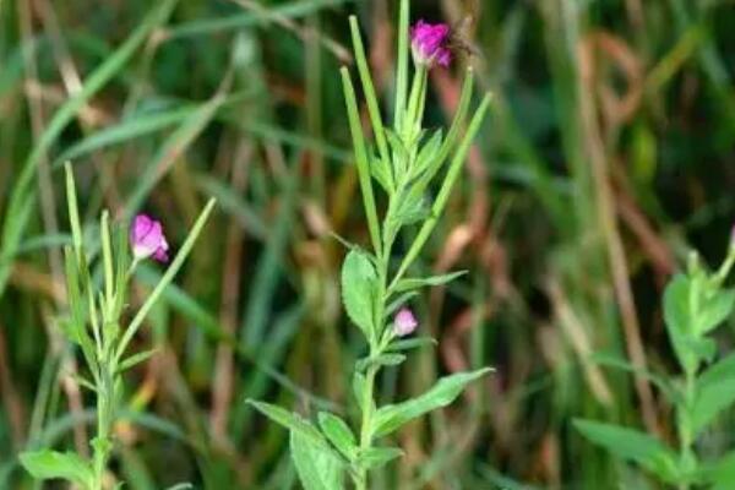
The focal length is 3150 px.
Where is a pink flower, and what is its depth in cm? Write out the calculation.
Pixel: (148, 239)
Edge pixels: (136, 216), (159, 261)
Apparent size = √((159 - 136)² + (261 - 216)²) = 51 px
True size ≈ 1.4 cm
Distance from the camera = focal length × true size / apparent size = 3150 × 1.4 / 51 = 86.5 cm
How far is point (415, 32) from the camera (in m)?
0.85
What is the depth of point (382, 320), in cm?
86.9
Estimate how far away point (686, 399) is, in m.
1.06
